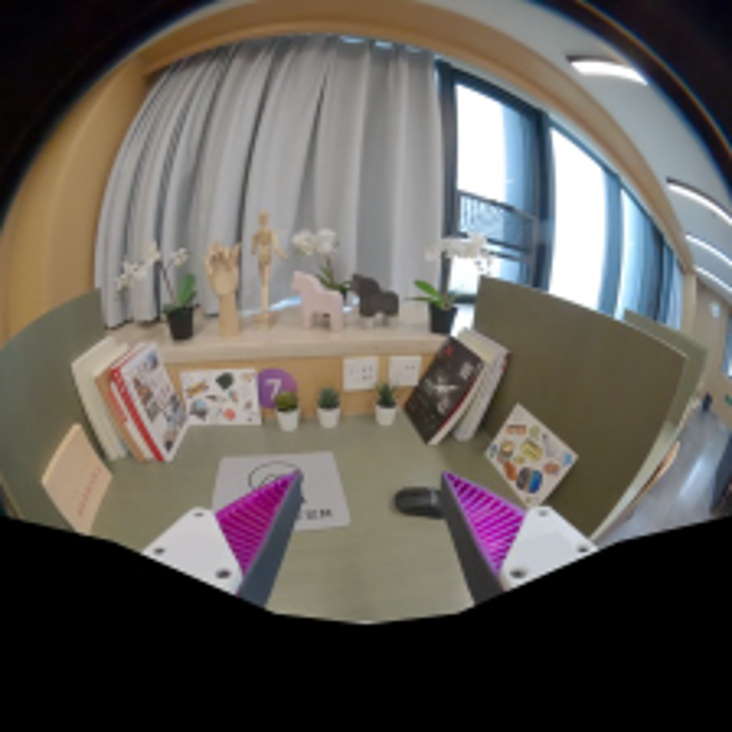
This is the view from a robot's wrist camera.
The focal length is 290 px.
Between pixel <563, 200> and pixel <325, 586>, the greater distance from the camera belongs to pixel <563, 200>.
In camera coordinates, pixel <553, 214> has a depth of 111.4 centimeters.
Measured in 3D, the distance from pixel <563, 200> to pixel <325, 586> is 180.0 centimeters.
